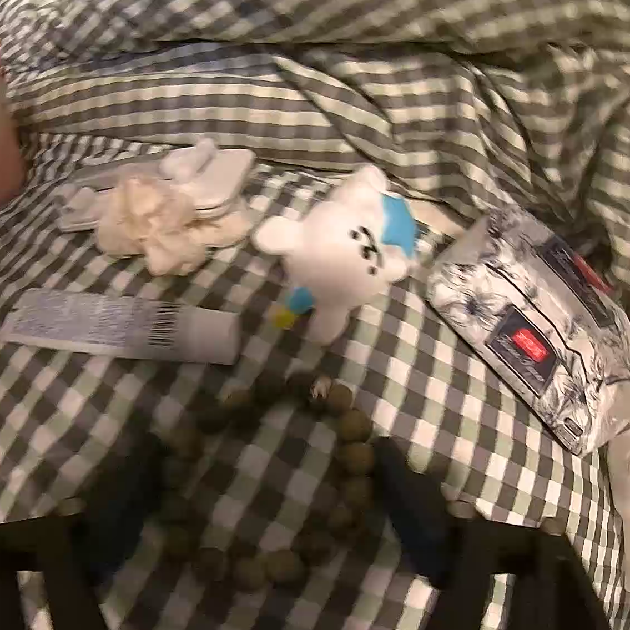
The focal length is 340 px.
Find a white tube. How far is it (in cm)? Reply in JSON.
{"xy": [124, 325], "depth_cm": 12.7}
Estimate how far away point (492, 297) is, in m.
0.13
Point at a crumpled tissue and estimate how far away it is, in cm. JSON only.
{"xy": [151, 226], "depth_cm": 12.8}
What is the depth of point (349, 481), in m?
0.11
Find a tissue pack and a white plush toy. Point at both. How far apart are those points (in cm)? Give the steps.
Tissue pack: at (534, 319), depth ≈ 12.5 cm
White plush toy: at (346, 248), depth ≈ 11.8 cm
Difference in the image plane ≈ 9.9 cm
Depth difference = 12.5 - 11.8 = 0.7 cm
Straight-line distance = √(difference in the image plane² + depth difference²) = √(9.9² + 0.7²) = 9.9 cm
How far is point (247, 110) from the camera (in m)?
0.18
